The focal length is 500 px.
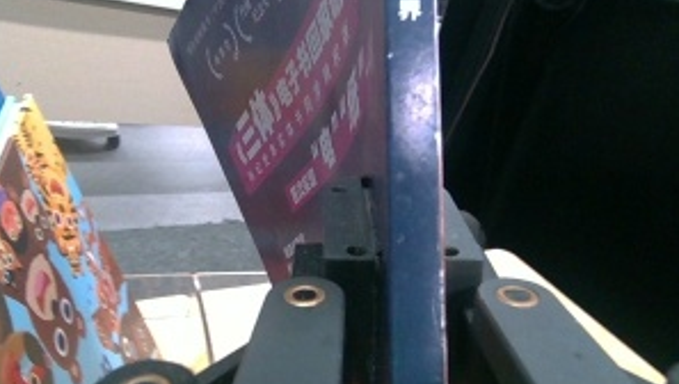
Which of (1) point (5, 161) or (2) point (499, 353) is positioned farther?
(1) point (5, 161)

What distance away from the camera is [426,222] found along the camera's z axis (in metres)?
0.070

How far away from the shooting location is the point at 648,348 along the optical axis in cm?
133.8

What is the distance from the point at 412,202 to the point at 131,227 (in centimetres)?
159.2

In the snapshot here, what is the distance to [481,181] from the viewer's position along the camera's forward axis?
1.772m

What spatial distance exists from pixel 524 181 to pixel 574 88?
342 millimetres

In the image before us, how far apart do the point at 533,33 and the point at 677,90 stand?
1.427 ft

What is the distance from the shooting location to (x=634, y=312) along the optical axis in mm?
1364

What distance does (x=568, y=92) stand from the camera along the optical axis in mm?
1507

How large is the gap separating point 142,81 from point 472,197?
116.1cm

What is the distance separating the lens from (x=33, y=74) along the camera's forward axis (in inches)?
48.74

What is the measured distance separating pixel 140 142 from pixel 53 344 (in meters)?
1.942

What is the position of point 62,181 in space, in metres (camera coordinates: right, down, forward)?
(-0.141, -0.005, 0.250)

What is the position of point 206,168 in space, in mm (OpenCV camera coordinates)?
(-527, -96, 1965)

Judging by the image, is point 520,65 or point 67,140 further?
point 67,140

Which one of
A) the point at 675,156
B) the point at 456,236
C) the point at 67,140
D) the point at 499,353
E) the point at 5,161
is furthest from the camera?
the point at 67,140

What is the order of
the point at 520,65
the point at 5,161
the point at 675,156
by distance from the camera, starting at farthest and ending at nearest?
the point at 520,65 > the point at 675,156 > the point at 5,161

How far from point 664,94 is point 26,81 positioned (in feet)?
5.330

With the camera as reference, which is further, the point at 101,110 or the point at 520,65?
the point at 520,65

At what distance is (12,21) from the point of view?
115.4 cm

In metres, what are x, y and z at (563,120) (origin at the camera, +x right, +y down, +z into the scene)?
(0.688, -0.222, 1.529)

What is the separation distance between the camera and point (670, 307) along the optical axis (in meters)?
1.280

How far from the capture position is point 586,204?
1.477 m
